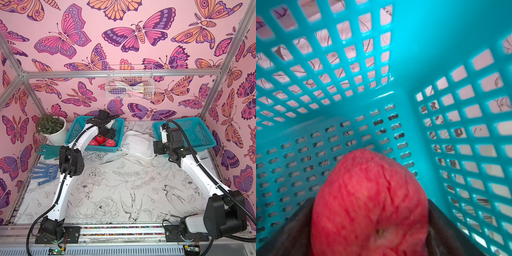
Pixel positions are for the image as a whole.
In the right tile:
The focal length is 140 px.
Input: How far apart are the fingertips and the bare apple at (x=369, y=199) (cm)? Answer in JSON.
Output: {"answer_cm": 3.6}
